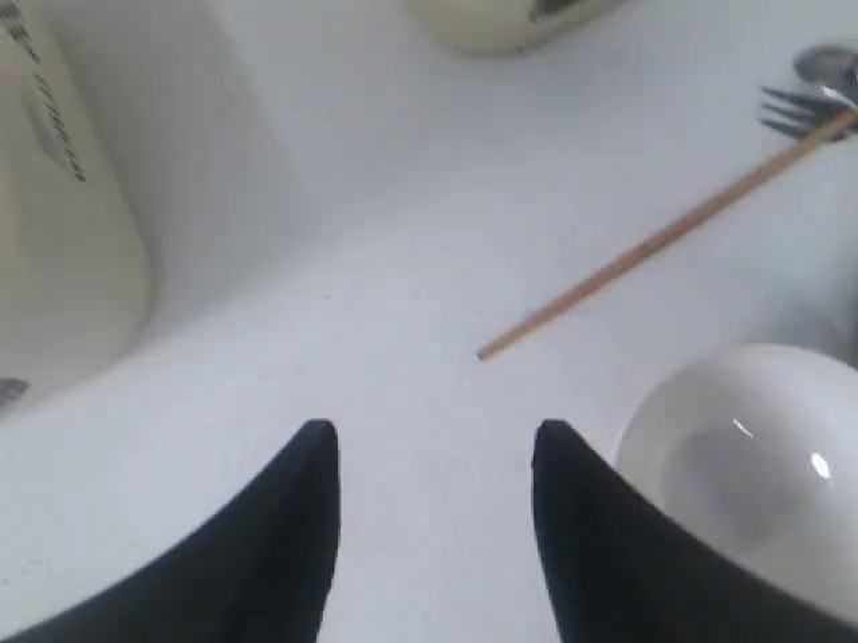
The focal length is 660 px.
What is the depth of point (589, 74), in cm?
33.5
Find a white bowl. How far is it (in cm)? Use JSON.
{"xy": [740, 448], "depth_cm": 27.7}
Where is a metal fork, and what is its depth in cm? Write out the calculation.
Position in the image: (806, 113)
Edges: (795, 138), (804, 94)
Apparent span = √((804 - 795)² + (138 - 94)²) = 45 px
Actual span ≈ 2.3 cm
Distance = focal length × actual span / apparent span = 660 × 2.3 / 45 = 33.7 cm
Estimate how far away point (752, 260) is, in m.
0.305
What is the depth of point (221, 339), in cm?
31.0
